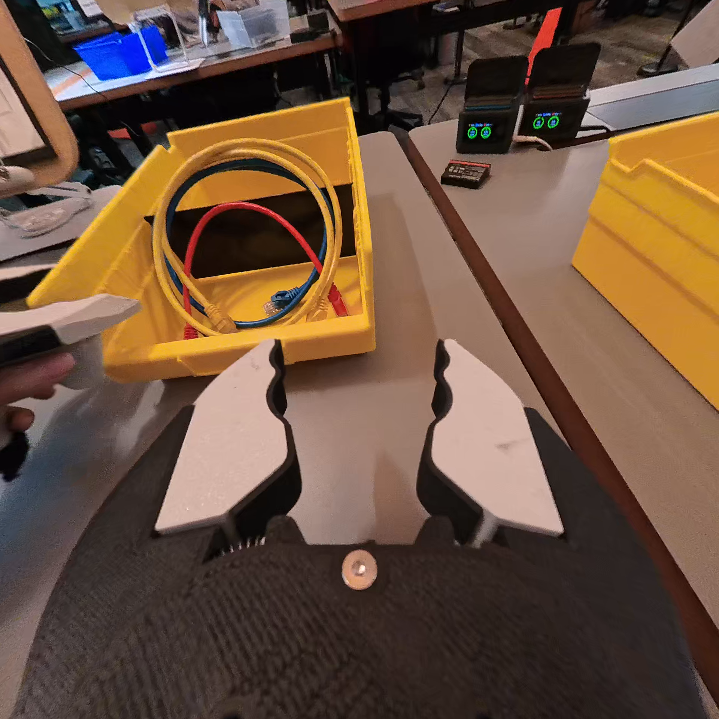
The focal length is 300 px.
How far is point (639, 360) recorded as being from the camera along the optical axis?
22.2cm

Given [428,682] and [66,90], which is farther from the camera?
[66,90]

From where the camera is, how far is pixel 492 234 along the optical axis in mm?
331

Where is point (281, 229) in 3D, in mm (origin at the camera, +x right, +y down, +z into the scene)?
(-78, -129, 299)

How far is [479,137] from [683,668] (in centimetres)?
53.7

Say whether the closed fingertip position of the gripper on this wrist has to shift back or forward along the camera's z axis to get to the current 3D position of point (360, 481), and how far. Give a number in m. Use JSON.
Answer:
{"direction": "forward", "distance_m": 0.052}

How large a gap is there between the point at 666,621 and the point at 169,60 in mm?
2082

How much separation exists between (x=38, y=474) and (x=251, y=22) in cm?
175.0

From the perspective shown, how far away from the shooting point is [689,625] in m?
0.140

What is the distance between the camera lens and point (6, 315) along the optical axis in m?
0.170

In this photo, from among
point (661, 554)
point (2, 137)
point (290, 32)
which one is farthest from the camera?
point (290, 32)

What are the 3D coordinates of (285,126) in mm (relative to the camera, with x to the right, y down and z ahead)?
(-84, -265, 343)

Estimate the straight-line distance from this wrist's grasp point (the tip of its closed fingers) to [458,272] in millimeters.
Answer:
196

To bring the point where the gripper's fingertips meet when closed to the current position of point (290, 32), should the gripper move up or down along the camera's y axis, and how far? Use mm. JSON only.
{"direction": "up", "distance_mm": 1383}

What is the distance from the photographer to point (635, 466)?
0.182 metres

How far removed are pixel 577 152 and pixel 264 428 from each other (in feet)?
1.772

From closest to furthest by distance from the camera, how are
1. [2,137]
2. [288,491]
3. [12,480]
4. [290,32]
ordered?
[288,491] → [12,480] → [2,137] → [290,32]

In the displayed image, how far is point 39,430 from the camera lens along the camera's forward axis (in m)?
0.255

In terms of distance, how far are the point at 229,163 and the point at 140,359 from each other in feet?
0.596

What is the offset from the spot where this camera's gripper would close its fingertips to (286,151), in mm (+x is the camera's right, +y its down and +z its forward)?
(-65, -176, 123)

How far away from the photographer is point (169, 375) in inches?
9.09

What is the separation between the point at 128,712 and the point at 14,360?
0.695 feet

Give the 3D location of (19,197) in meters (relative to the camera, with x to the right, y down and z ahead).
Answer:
(-0.803, -0.383, 0.713)

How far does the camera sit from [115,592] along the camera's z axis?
0.050 metres

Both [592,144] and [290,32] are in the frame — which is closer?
[592,144]

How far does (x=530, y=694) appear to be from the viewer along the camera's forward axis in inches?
1.51

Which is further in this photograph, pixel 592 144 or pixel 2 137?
pixel 592 144
